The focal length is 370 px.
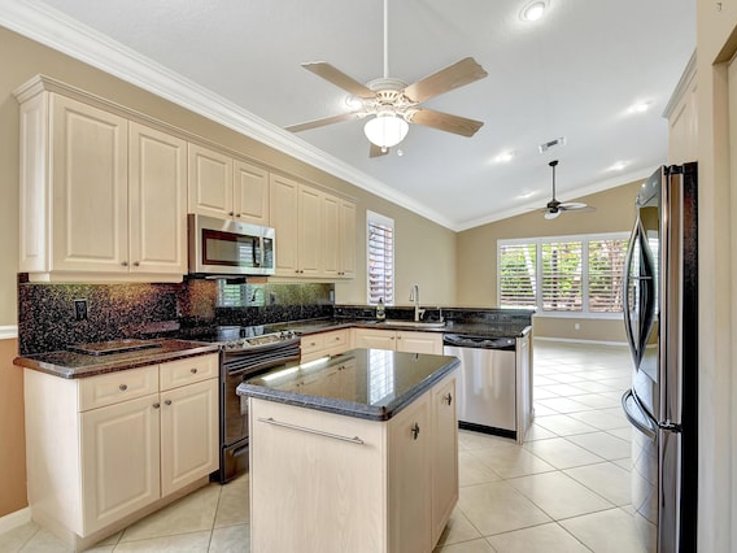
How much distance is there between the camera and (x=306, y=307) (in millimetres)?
4220

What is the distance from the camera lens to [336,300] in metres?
4.68

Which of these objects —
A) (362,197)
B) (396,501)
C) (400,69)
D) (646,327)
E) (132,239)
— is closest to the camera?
(396,501)

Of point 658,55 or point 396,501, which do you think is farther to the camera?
point 658,55

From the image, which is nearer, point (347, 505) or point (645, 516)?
point (347, 505)

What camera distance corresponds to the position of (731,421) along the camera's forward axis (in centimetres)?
124

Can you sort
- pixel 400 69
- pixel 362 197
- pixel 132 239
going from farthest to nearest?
pixel 362 197 > pixel 400 69 > pixel 132 239

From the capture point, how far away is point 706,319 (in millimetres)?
1384

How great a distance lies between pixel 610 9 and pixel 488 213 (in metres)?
6.44

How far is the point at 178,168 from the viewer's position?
8.26 feet

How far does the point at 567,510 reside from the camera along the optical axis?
2.20 m

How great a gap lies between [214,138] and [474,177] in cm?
413

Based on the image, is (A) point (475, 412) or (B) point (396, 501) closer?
(B) point (396, 501)

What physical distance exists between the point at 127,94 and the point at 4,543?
266 centimetres

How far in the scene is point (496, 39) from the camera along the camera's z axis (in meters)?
2.74

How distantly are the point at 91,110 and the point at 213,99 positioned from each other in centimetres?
113

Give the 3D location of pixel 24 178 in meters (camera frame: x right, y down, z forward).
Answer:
(-1.86, -0.53, 2.01)

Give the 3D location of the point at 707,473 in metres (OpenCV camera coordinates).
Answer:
(1.23, 0.71, 1.37)

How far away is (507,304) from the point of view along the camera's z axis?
29.4 feet

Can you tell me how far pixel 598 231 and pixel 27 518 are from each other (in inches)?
366

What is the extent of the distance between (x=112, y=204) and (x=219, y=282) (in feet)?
3.79

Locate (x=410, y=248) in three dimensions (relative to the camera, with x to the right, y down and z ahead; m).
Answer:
(0.77, -0.51, 6.90)

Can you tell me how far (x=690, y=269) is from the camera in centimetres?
148
